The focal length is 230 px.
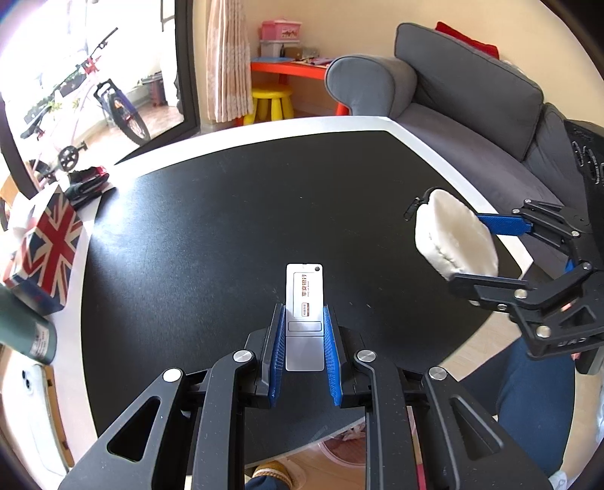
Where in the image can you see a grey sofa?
[472, 86]

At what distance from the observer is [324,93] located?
1294mm

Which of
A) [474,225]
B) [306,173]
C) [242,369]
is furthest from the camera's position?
[306,173]

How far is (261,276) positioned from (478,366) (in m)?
0.269

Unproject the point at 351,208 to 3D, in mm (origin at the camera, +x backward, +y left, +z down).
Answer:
(-305, -64, -64)

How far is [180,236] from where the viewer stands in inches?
10.08

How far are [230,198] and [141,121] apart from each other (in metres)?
1.638

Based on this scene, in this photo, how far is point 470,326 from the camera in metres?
0.214

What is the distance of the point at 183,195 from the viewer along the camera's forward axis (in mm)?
300

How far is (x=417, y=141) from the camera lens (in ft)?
1.567

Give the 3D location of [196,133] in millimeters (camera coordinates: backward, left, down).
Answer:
(-1258, 714, -813)

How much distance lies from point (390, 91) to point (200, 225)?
2.001 feet

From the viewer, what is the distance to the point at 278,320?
0.338ft

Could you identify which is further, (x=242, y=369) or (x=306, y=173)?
(x=306, y=173)

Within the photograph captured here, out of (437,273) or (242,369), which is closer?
(242,369)

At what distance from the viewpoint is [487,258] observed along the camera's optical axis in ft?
0.418

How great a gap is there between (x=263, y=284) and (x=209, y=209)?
13.7 centimetres

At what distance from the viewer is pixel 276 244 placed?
10.24 inches
